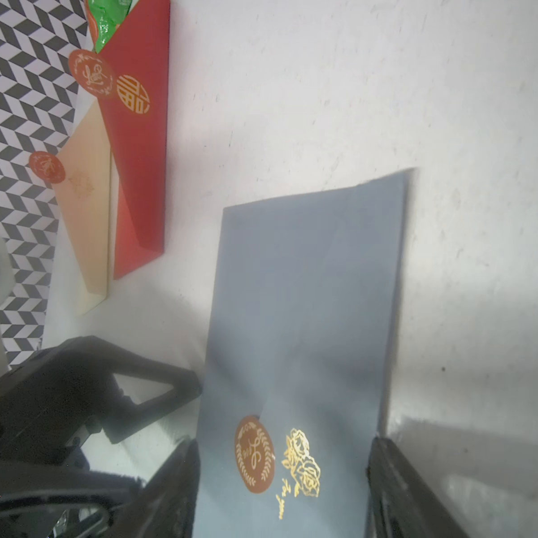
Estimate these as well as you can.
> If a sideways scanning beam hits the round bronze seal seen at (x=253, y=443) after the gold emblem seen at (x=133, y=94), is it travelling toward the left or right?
right
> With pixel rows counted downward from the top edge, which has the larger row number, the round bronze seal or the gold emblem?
the round bronze seal
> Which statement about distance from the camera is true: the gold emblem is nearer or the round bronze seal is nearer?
the round bronze seal is nearer
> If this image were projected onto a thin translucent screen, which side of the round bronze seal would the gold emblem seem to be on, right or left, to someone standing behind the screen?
right
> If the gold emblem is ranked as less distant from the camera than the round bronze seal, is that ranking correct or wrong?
wrong
